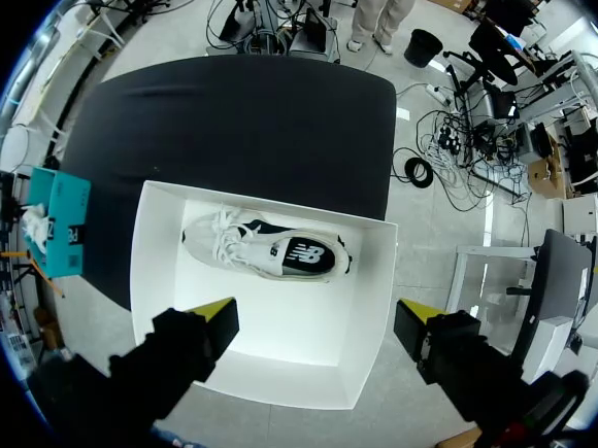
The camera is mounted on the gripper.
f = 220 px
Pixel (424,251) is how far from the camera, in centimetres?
approx. 115.1 cm
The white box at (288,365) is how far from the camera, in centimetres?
approx. 36.8 cm
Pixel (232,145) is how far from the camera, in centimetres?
approx. 41.6 cm
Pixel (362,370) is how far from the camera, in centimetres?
approx. 27.1 cm
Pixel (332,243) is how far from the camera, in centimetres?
approx. 31.3 cm
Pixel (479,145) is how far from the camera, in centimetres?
approx. 107.0 cm
